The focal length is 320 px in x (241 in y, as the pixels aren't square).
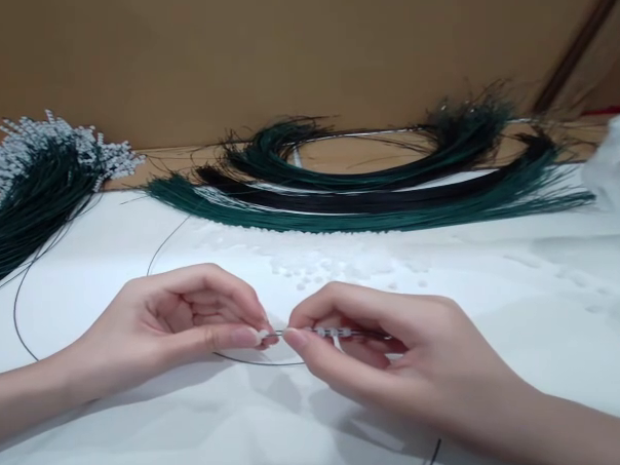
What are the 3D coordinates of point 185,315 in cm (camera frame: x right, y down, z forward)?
(-7.5, 6.7, 18.1)

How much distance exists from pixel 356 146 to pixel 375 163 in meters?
0.08

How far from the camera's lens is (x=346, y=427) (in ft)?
0.53

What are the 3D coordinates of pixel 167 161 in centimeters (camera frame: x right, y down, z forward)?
(-21.0, -13.9, 46.7)

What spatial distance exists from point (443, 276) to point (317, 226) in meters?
0.12

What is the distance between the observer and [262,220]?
0.33 metres

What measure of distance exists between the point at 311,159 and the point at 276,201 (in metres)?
0.14

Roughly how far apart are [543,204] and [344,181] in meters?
0.18

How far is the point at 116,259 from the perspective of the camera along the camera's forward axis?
280mm

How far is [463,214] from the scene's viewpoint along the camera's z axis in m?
0.35

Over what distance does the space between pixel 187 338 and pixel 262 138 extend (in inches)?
15.80

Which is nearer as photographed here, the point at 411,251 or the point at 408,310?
the point at 408,310

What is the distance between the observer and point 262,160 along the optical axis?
16.89 inches

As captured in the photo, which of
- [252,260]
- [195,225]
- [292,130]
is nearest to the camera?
[252,260]

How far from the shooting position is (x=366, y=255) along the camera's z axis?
29.1cm

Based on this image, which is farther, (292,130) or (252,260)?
(292,130)

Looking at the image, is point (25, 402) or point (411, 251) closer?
point (25, 402)

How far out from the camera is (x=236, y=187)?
40.0 cm

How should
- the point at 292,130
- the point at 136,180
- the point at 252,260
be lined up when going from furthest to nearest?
the point at 292,130 > the point at 136,180 > the point at 252,260

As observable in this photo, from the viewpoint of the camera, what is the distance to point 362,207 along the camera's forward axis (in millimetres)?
370

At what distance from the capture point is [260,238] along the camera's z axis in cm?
30.9

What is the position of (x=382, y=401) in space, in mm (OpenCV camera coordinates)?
(29, 88, 124)

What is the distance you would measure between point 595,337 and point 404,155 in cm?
33.4
